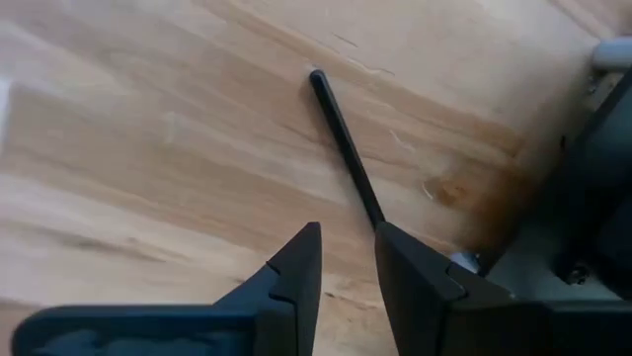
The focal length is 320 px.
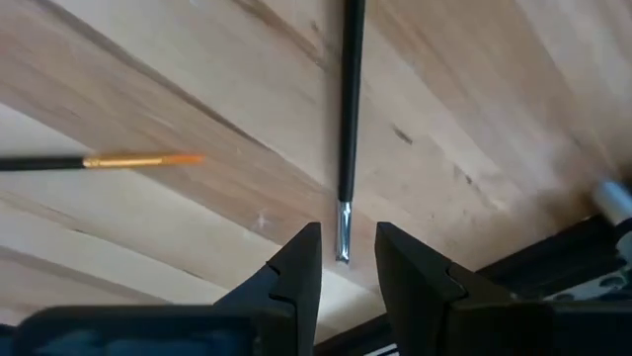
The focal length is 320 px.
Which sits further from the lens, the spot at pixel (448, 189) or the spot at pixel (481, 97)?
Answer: spot at pixel (448, 189)
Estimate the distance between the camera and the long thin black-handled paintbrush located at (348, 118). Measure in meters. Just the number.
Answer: 0.111
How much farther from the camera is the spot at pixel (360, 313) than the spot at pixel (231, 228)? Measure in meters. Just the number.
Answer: 0.060
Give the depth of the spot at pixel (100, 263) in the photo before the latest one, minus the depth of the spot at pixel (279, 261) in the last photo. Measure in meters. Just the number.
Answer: 0.053
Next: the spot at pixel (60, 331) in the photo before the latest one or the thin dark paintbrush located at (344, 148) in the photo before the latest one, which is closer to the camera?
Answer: spot at pixel (60, 331) in the photo before the latest one
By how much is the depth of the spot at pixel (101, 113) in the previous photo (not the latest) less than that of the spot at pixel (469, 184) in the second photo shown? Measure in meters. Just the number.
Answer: 0.030
